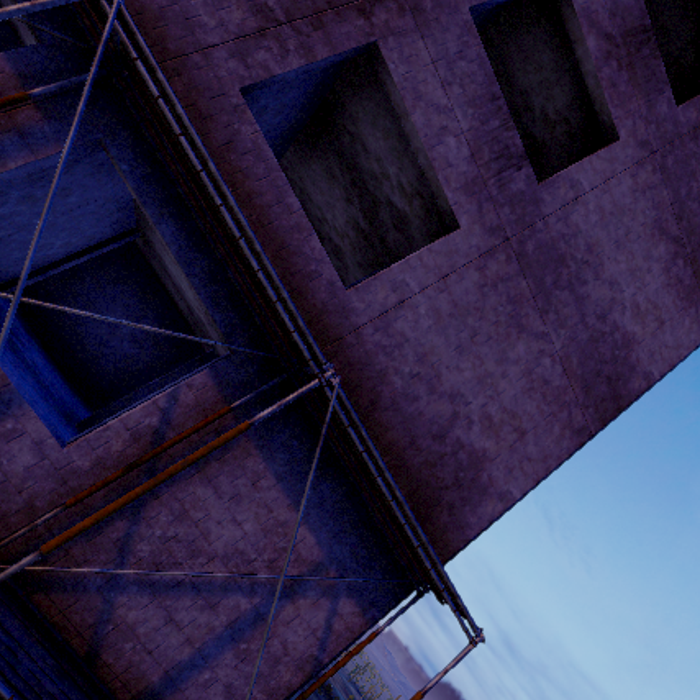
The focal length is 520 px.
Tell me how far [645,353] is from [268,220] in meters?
7.53

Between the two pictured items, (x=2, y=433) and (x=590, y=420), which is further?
(x=590, y=420)

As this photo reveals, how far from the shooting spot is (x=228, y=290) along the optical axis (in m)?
7.16

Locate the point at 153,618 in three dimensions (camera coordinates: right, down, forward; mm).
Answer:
(-2427, 3419, 6857)

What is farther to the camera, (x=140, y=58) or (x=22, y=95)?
(x=22, y=95)

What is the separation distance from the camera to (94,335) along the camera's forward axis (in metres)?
17.7

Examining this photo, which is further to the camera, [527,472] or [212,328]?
[212,328]

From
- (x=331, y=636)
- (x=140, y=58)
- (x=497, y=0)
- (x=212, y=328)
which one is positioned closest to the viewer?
(x=140, y=58)

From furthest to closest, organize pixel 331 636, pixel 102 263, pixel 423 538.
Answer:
pixel 102 263, pixel 331 636, pixel 423 538

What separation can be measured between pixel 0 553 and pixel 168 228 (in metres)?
4.17

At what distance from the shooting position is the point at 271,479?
7336mm

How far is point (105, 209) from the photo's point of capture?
11.3 m

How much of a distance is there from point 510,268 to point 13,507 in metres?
7.54

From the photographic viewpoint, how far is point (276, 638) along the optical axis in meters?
7.36

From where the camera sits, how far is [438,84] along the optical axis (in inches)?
321

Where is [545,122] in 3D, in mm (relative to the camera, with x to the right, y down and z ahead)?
(4360, -5000, 11344)

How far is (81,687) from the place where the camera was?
6.14 meters

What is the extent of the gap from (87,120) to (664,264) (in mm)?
9882

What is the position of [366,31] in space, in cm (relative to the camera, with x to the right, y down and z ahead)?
(30, -453, 778)

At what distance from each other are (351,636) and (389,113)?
8.55 metres

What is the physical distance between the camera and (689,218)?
1010 cm

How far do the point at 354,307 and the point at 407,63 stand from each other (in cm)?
375

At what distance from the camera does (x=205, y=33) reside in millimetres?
7074
